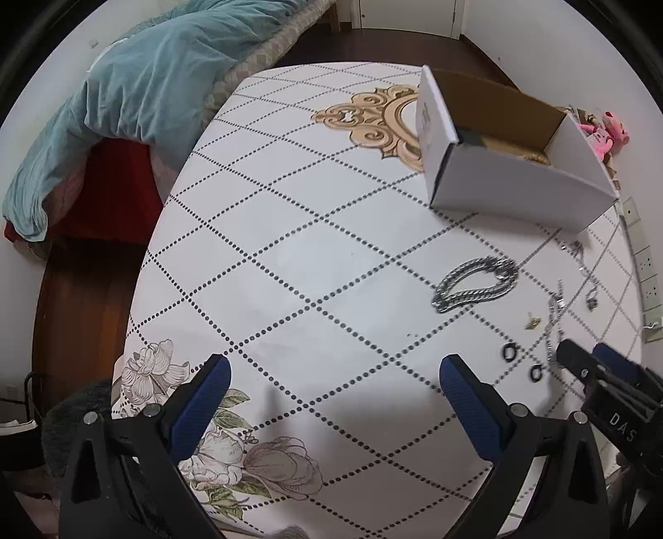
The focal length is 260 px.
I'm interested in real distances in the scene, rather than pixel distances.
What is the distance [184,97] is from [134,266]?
780 mm

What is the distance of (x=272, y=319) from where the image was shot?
0.170 metres

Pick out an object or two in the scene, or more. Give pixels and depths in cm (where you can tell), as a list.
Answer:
- white patterned tablecloth [290,257]: 18.3 cm
- thick silver chain [477,282]
- open white cardboard box [518,195]: 14.7 cm
- teal duvet [124,104]

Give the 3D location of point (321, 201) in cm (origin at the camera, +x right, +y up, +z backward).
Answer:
(-0.9, 6.5, -19.7)

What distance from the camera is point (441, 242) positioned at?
0.177 metres

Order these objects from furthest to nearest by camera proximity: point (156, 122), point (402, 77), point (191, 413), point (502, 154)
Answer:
point (402, 77) > point (156, 122) > point (502, 154) > point (191, 413)

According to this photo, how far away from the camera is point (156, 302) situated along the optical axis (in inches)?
7.19

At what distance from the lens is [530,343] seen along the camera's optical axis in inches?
5.70

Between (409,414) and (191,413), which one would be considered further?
(409,414)

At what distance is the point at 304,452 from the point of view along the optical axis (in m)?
0.139

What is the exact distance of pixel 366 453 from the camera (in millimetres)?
136

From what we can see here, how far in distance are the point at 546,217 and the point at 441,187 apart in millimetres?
113

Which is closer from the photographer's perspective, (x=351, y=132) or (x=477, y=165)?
(x=477, y=165)

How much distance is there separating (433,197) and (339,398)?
157 millimetres

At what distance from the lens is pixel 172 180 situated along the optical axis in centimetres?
29.2

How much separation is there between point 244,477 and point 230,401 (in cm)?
6.0

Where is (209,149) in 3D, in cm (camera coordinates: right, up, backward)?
(-14.1, 15.1, -23.7)

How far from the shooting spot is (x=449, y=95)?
178 millimetres
